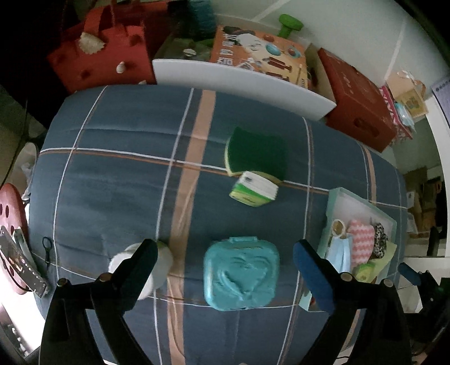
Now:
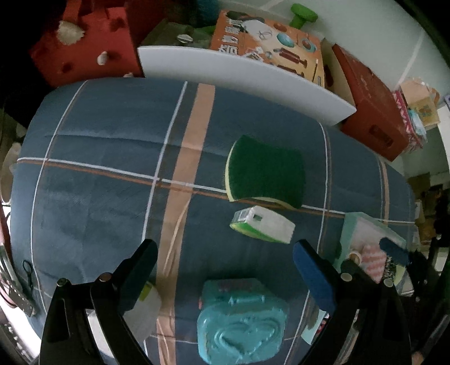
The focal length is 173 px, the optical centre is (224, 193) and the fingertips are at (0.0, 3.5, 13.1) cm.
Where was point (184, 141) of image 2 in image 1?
[193, 132]
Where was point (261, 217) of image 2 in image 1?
[251, 179]
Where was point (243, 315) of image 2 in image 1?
[240, 251]
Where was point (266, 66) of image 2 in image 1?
[256, 74]
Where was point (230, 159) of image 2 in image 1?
[228, 145]
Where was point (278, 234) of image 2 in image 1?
[265, 192]
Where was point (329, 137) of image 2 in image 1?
[312, 129]
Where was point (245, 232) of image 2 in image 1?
[241, 197]
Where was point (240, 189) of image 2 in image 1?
[236, 166]
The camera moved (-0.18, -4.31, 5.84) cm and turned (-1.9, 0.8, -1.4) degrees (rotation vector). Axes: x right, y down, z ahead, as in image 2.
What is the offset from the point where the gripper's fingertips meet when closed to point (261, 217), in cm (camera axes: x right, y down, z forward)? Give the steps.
Same point in image 1: (251, 179)
Lens distortion: small
With the camera's turn undone = (251, 179) rotated by (1.9, -0.8, 1.4) degrees = (249, 174)
Disparity in y = 174 - 217 = -43 px
Pixels from centre = 174 - 193 = -19 px
Depth = (focal length * move down - pixels from centre * move ahead) / disparity = (173 * (-4.31) - (-19) * 5.84) / (-43) = (-745.63 - (-110.96)) / (-43) = -634.67 / (-43) = 14.8 cm
Right of the camera = (x - centre x) * depth / focal length = (261 - 224) * 14.8 / 173 = 3.2 cm
Down from the camera = (y - centre y) * depth / focal length = (217 - 193) * 14.8 / 173 = 2.1 cm
From the fingertips = (right, down, depth) - fingertips = (3.2, 2.1, 14.8) - (0.0, 3.5, 13.1) = (3.2, -1.4, 1.7) cm
Between the fingers? no
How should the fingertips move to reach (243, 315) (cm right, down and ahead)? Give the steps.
Same point in image 1: (240, 251)
Lens distortion: too large to triangulate
Estimated depth ≈ 11.2 cm
Right of the camera ≈ 1.5 cm
Down from the camera ≈ 9.8 cm
From the fingertips = (right, down, depth) - fingertips = (1.5, 9.8, 11.2) - (0.0, 3.5, 13.1) = (1.5, 6.3, -1.9) cm
Between the fingers? no
